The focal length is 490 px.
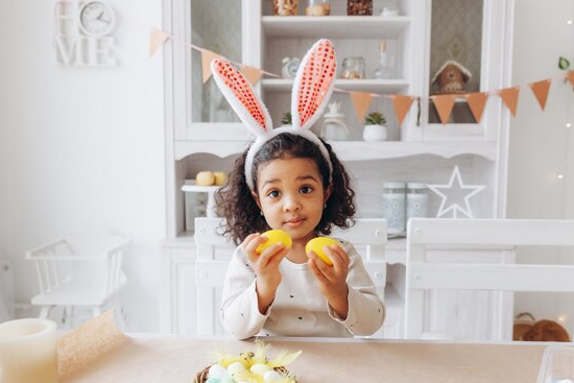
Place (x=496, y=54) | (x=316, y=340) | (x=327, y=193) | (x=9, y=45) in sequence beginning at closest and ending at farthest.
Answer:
(x=316, y=340) → (x=327, y=193) → (x=496, y=54) → (x=9, y=45)

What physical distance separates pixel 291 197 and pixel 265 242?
0.15 meters

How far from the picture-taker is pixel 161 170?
225 centimetres

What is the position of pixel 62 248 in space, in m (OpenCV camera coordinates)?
(-1.06, 0.27, 2.29)

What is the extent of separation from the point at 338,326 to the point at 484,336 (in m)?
1.20

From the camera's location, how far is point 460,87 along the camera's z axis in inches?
75.8

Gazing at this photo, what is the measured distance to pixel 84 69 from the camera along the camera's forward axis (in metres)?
2.22

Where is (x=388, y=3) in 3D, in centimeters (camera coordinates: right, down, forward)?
(44, -81, 213)

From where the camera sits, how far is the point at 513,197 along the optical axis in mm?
2197

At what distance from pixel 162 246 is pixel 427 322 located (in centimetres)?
107

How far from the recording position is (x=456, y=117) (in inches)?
76.3

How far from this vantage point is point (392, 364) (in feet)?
2.29

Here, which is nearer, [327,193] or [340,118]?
[327,193]

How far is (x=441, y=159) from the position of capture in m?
2.22

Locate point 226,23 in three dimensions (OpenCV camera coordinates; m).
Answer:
(-0.24, -0.66, 1.94)

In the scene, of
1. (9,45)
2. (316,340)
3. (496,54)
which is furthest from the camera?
(9,45)

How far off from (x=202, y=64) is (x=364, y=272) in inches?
49.7

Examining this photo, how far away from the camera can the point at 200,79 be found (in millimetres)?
1946

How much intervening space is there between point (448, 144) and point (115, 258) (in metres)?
1.48

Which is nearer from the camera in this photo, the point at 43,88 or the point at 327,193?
the point at 327,193

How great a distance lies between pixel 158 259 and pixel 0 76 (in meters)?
1.10

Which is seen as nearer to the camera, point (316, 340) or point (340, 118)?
point (316, 340)

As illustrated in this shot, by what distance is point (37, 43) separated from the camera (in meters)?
2.23
